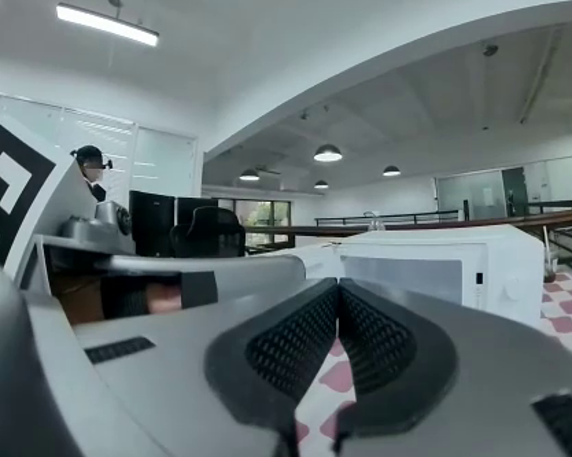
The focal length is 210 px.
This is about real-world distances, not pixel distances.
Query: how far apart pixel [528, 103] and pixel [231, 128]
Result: 5.583 meters.
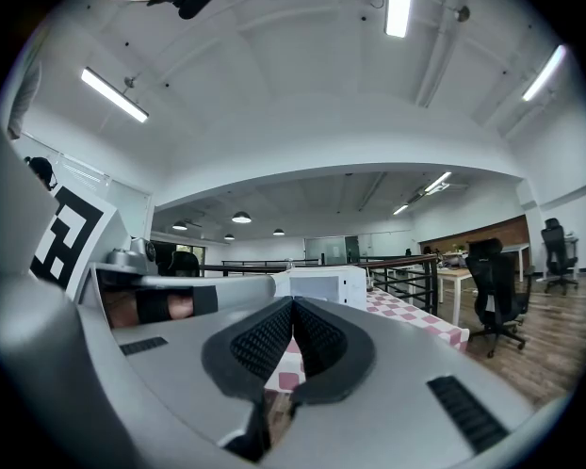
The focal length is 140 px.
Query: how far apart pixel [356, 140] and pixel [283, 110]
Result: 1.375 meters.
